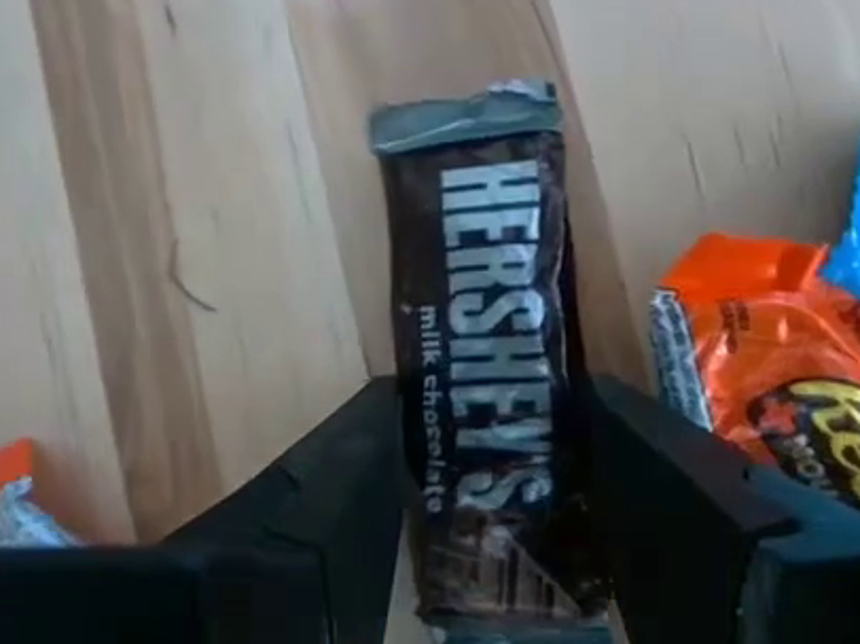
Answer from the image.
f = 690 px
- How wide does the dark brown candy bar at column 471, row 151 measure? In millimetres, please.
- My estimate is 26 mm.
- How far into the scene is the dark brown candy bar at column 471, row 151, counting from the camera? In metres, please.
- About 0.100 m.
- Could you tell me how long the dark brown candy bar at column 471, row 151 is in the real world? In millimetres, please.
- 75 mm.
